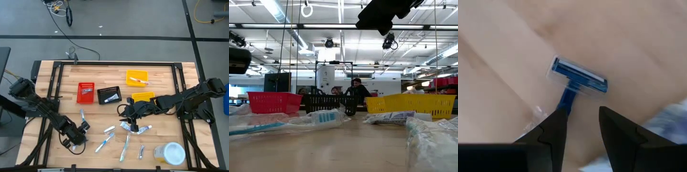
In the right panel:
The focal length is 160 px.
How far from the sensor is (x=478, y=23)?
0.125 meters

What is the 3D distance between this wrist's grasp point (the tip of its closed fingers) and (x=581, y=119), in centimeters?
0.9

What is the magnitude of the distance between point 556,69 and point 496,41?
5.6 centimetres

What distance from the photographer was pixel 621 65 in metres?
0.116

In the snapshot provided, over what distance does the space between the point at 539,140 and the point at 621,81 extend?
78 millimetres

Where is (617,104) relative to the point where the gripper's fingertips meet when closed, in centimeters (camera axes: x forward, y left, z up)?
(0.6, -2.6, 0.6)

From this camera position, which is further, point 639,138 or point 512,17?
point 512,17

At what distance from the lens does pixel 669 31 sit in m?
0.114

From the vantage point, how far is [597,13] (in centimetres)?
11.8

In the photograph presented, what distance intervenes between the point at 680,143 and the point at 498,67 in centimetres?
13.7

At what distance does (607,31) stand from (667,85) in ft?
0.194

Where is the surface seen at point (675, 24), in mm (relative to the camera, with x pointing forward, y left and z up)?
(114, -76, 45)

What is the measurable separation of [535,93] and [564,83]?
0.024 meters

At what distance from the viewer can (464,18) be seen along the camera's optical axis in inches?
4.97

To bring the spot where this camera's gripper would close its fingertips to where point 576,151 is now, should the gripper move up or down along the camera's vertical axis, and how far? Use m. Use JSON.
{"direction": "down", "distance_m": 0.030}

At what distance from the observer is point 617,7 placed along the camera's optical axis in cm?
11.7

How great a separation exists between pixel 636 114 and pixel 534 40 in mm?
96

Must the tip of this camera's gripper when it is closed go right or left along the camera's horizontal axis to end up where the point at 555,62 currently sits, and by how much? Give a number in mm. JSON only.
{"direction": "left", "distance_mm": 21}

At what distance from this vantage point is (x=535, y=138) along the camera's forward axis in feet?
0.208

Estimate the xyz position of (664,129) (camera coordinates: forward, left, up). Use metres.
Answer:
(0.095, -0.056, -0.027)

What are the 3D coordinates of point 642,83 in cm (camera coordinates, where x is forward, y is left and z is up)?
(11.4, -5.1, 0.2)

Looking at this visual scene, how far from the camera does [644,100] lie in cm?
11.4

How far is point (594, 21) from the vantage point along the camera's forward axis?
11.8 cm
